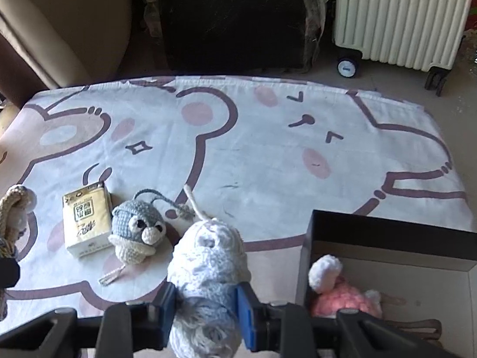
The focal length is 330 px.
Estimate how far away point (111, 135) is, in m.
0.43
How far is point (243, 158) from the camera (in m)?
0.38
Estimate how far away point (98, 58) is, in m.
0.65
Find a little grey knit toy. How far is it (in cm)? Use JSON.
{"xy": [137, 220], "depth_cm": 28.1}
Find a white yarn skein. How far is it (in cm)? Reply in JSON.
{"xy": [210, 260], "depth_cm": 14.2}
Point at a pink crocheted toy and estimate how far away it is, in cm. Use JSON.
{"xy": [336, 293], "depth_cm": 21.3}
